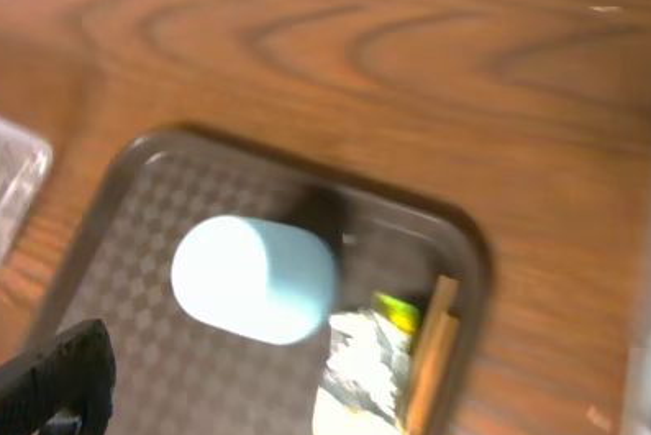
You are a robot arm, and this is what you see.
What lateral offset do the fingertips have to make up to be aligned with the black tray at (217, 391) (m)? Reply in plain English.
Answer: Lining my fingers up with the black tray at (217, 391) takes a sideways move of 0.115 meters to the left.
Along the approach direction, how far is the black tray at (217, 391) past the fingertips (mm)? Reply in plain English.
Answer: In the pointing direction, the distance still to close between the jaws and the black tray at (217, 391) is 182 millimeters.
